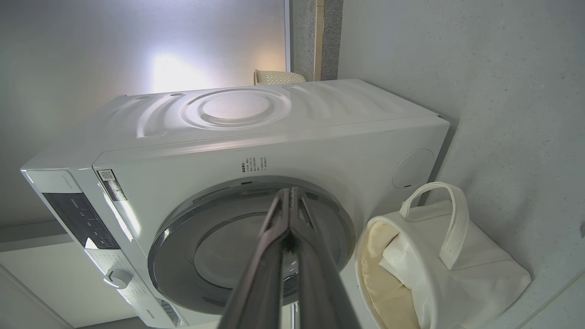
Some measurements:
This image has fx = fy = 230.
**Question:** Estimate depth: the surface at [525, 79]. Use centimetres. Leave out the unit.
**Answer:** 35.1

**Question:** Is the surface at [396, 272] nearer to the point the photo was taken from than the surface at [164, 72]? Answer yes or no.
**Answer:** yes

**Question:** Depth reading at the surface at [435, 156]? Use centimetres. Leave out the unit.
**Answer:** 52.1

